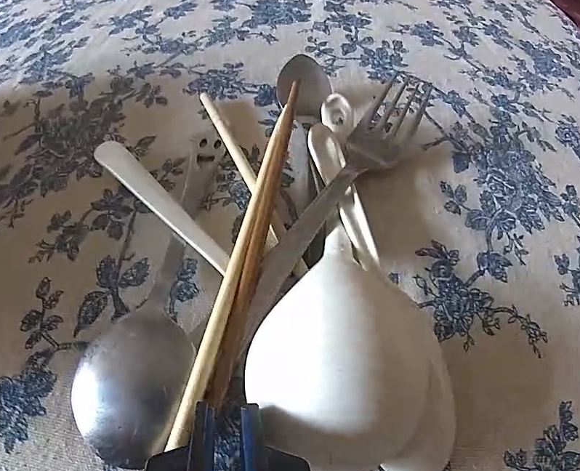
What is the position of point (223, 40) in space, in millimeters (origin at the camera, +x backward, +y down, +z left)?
(-283, -134, 41)

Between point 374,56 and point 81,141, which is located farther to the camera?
point 374,56

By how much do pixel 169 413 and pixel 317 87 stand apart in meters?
0.179

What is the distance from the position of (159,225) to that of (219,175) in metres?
0.037

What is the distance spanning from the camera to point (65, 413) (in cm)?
12.6

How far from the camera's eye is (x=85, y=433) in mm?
119

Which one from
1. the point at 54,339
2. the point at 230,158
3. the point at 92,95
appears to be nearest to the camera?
the point at 54,339

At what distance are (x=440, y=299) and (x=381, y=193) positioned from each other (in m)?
0.056

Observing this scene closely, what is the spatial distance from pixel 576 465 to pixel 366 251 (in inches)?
4.51

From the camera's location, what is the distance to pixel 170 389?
0.428ft

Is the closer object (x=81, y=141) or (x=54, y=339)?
(x=54, y=339)

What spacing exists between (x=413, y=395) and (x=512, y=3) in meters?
0.489

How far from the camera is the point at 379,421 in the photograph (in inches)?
4.40

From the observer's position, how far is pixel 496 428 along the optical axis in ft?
0.436

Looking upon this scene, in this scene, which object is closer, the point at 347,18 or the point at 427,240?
the point at 427,240

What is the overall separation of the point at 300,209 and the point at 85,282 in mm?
92

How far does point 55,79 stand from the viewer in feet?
0.839

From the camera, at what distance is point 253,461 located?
0.088 m

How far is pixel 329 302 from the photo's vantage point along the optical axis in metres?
0.125

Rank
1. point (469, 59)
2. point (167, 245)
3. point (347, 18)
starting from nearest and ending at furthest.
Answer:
1. point (167, 245)
2. point (469, 59)
3. point (347, 18)

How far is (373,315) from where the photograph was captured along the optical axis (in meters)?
0.123

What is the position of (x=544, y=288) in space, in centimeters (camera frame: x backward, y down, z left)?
(-17.1, 1.8, -11.2)

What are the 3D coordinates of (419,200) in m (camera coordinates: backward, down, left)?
(-0.196, -0.017, -0.058)
